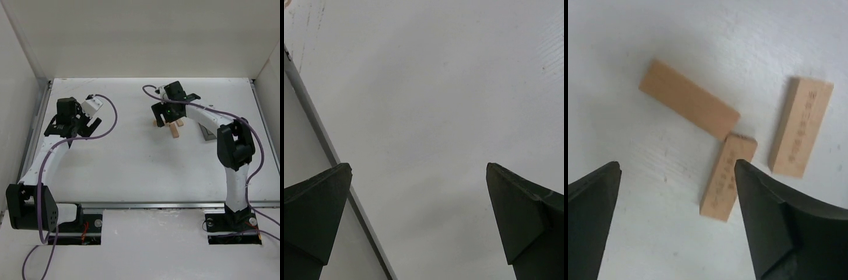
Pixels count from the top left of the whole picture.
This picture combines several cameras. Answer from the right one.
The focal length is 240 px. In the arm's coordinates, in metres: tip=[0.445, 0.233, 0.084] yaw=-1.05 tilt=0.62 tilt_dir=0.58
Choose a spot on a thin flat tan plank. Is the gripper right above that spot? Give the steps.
Thin flat tan plank: pixel (690, 107)
Where the gripper would land: (682, 141)
Gap right in the picture ≈ 0.008 m
Gap up in the picture ≈ 0.031 m
Picture right, in the arm's axes = (cos(yaw), sin(yaw)) = (cos(-1.05), sin(-1.05)) = (0.498, -0.867)
Picture up, in the arm's axes = (-sin(yaw), cos(yaw)) = (0.867, 0.498)
Move = gap right * picture right + gap up * picture up = 0.008 * (0.498, -0.867) + 0.031 * (0.867, 0.498) = (0.031, 0.009) m
Goal = tip + move = (0.445, 0.233) + (0.031, 0.009) = (0.476, 0.242) m
Distance to move = sqrt(0.031^2 + 0.009^2) = 0.032 m
Lined up (within 0.02 m)? 0.032 >= 0.02, so no
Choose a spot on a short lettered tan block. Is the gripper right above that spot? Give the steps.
Short lettered tan block: pixel (727, 177)
Where the gripper would land: (682, 141)
Gap right in the picture ≈ 0.037 m
Gap up in the picture ≈ -0.026 m
Picture right, in the arm's axes = (cos(yaw), sin(yaw)) = (cos(-1.05), sin(-1.05)) = (0.498, -0.867)
Picture up, in the arm's axes = (-sin(yaw), cos(yaw)) = (0.867, 0.498)
Move = gap right * picture right + gap up * picture up = 0.037 * (0.498, -0.867) + (-0.026) * (0.867, 0.498) = (-0.004, -0.045) m
Goal = tip + move = (0.445, 0.233) + (-0.004, -0.045) = (0.441, 0.188) m
Distance to move = sqrt((-0.004)^2 + (-0.045)^2) = 0.045 m
Lined up (within 0.02 m)? 0.045 >= 0.02, so no
